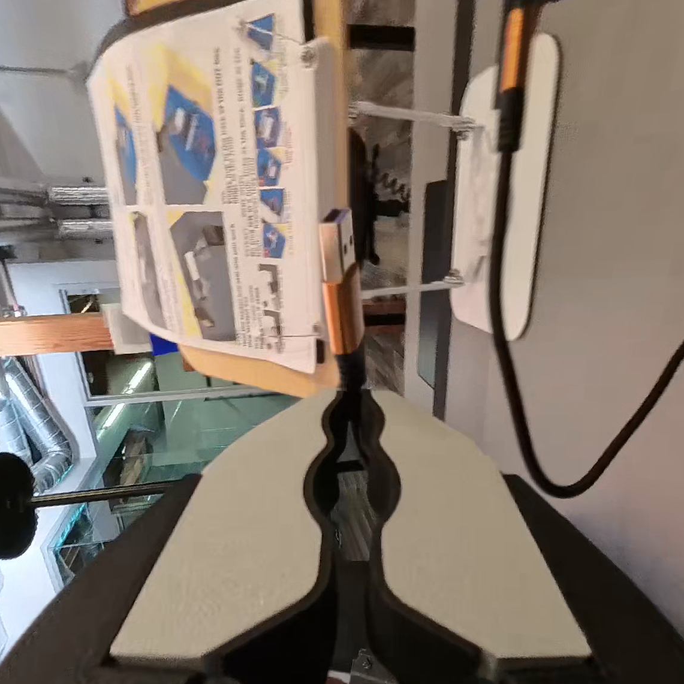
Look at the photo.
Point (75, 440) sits 4216 mm from the camera.
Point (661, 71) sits 291 mm from the camera.
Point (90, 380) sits 4713 mm from the camera.
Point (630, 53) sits 316 mm from the camera.
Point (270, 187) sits 443 mm from the camera.
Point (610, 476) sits 316 mm from the camera.
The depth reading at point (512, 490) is 86 mm.
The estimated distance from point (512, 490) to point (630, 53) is 330 mm.
